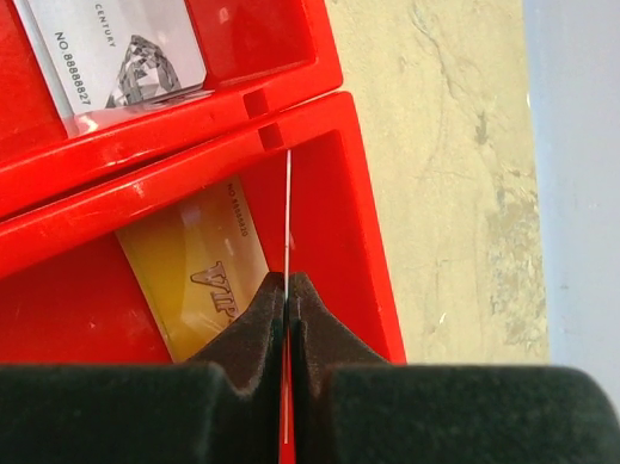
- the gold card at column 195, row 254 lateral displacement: 38 mm left
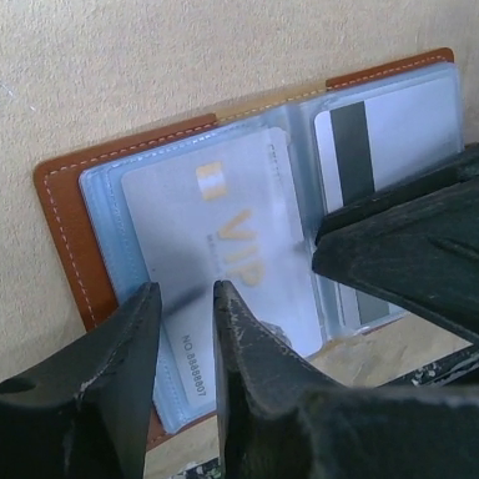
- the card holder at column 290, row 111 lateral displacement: 33 mm right
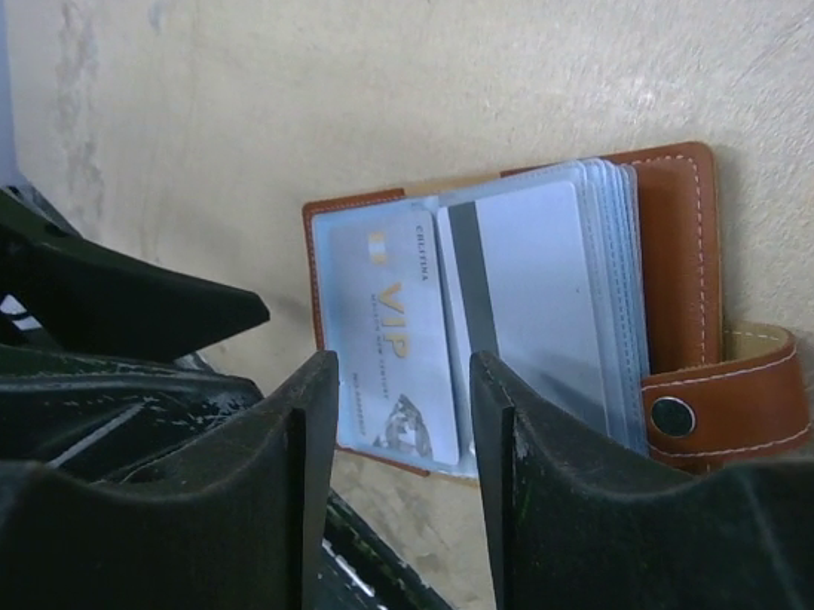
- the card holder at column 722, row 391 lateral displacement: 67 mm right
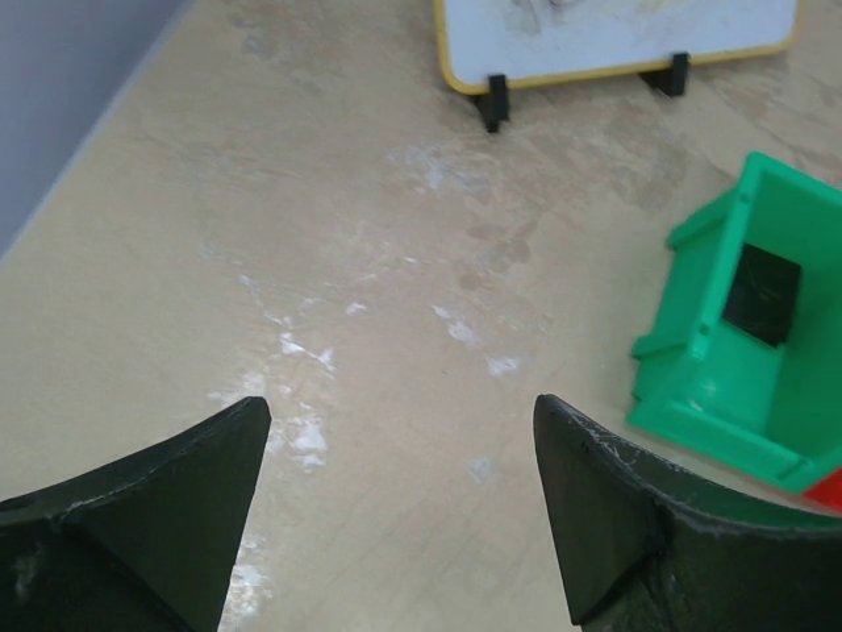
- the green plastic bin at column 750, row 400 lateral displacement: 239 mm right
